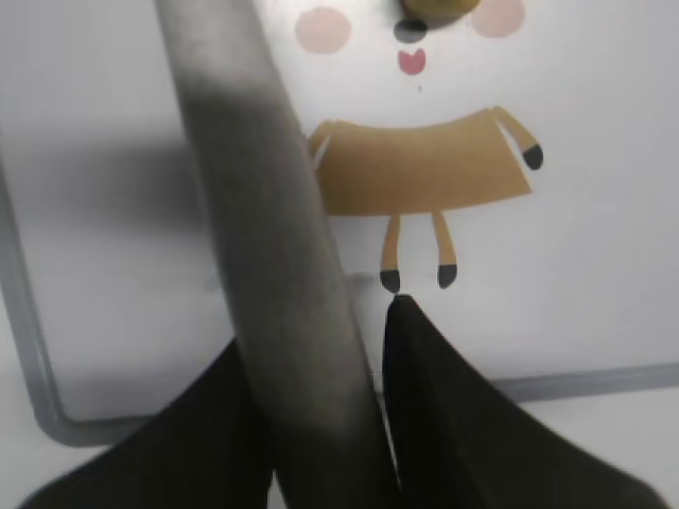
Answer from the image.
depth order the grey knife handle at (265, 212) vs the printed cartoon deer at (419, 176) - farther = the printed cartoon deer
the spot at pixel (334, 273) depth from viewpoint = 0.087 m
measured depth of the spot at pixel (433, 349) = 0.094 m
viewer distance to the spot at pixel (324, 57) = 0.128 m
the spot at pixel (369, 230) camera range = 0.141 m
